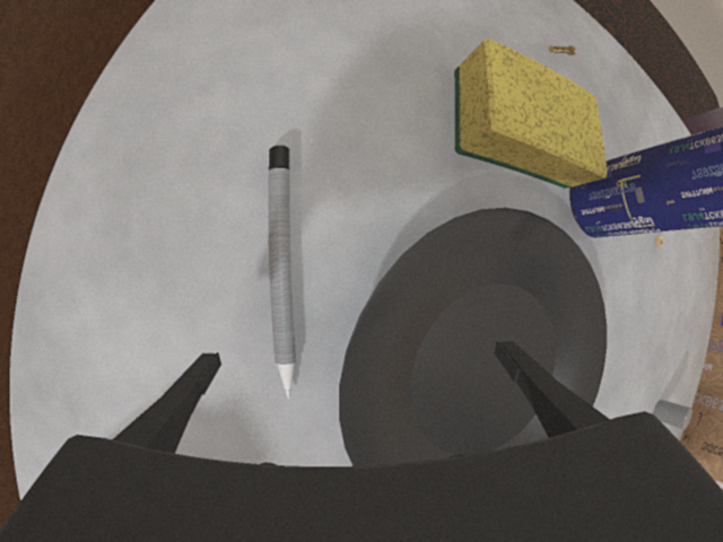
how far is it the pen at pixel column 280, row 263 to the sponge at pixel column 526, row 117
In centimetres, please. 14.3
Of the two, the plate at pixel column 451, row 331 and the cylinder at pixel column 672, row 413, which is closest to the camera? plate
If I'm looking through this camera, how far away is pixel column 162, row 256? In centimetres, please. 13.9
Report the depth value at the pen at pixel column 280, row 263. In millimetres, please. 143
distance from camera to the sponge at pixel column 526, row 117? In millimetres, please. 143
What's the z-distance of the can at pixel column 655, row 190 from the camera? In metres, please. 0.126
